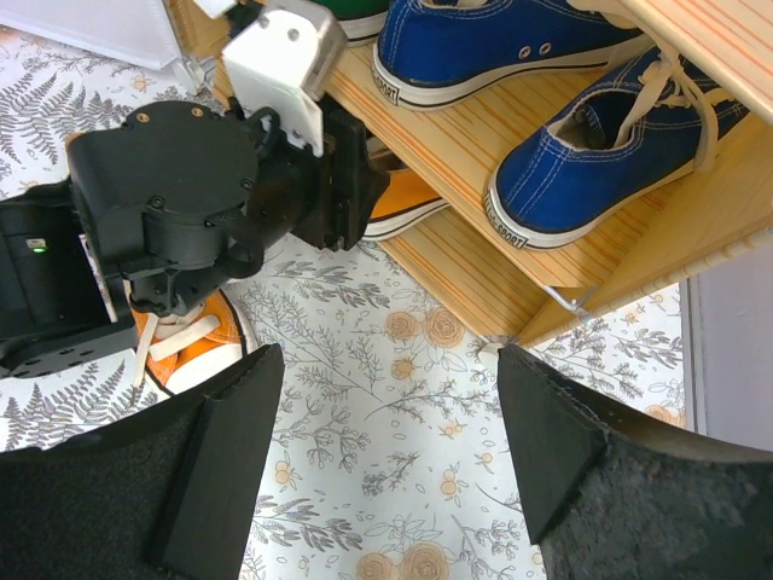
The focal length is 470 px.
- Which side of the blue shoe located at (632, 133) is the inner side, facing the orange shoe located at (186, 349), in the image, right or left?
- left
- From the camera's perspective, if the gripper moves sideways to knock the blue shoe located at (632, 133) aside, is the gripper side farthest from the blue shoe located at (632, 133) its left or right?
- left
